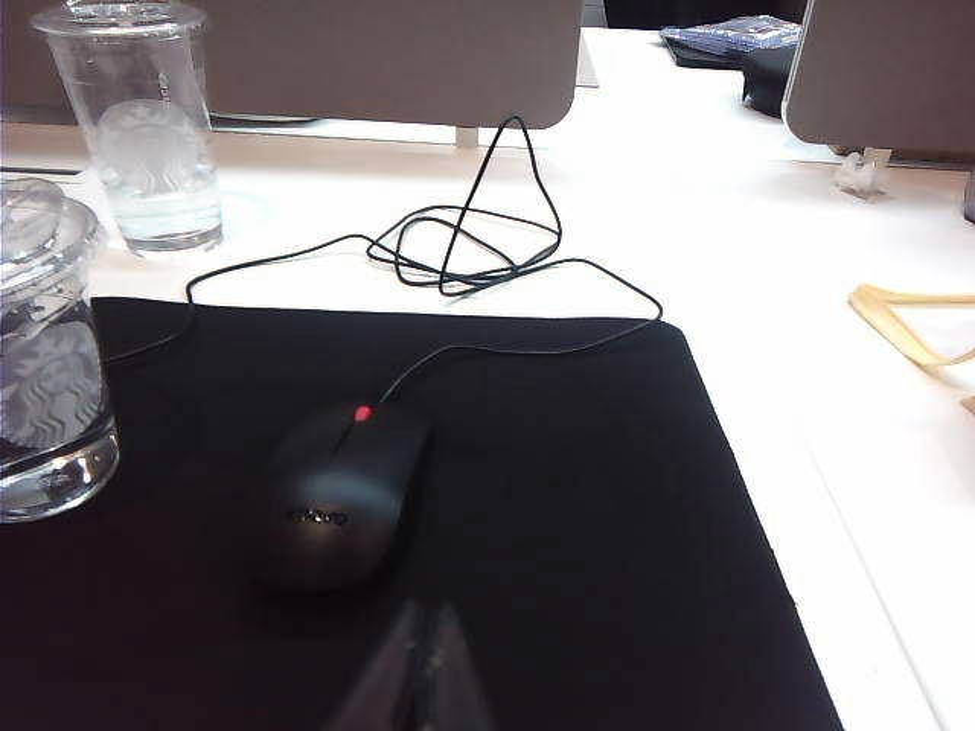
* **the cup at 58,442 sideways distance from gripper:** 16.0 centimetres to the left
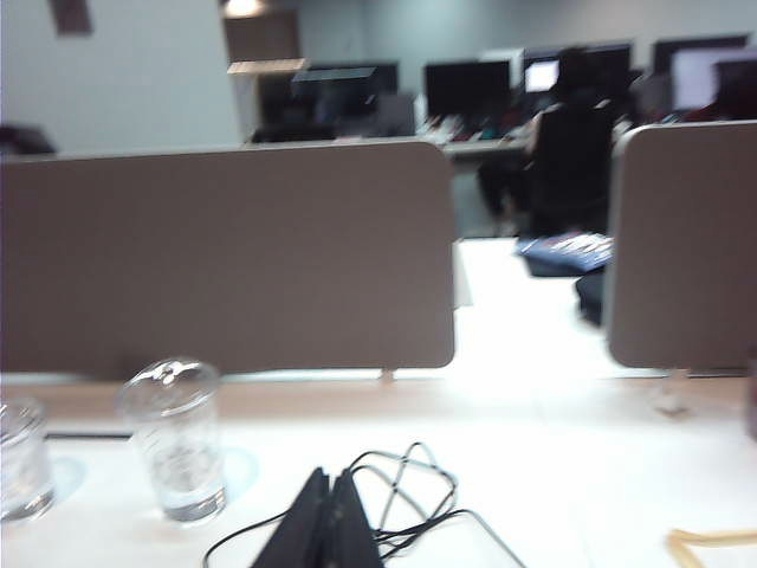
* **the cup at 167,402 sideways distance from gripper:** 19.7 centimetres to the left
